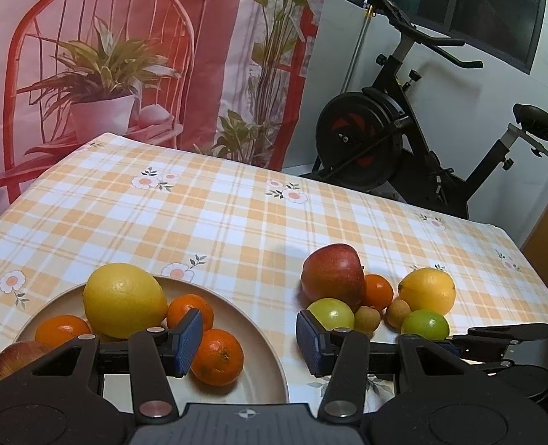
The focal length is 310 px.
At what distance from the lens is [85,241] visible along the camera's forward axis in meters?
0.283

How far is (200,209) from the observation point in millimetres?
378

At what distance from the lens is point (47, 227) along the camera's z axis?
0.283 m

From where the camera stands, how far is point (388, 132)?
4.098 feet

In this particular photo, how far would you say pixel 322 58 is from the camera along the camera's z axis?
141.6cm

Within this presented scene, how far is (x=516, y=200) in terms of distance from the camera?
3.685 ft

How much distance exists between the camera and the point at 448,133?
130.4 cm

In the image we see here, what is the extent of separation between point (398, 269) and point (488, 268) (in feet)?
0.701

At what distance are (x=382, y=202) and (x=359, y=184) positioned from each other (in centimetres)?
98.5

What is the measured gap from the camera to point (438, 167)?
0.996 meters

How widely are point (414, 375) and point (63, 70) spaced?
1.941 feet

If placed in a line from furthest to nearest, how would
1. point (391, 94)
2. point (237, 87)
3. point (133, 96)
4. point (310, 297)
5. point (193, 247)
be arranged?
point (391, 94) > point (237, 87) > point (133, 96) > point (193, 247) > point (310, 297)

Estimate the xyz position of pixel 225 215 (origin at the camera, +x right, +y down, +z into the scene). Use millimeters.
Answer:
(-59, -9, 379)

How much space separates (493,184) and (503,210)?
0.132 meters

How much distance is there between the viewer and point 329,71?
148.8 centimetres

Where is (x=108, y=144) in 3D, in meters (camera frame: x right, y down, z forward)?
(-0.283, -0.140, 0.477)

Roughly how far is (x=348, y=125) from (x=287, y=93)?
0.548 metres

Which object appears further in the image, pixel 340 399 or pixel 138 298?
pixel 138 298

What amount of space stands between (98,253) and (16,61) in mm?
366

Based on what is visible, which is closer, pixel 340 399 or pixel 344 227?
pixel 340 399

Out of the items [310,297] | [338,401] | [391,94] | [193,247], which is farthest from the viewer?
[391,94]

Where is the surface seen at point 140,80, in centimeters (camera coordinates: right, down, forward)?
(-26.0, -29.0, 54.2)
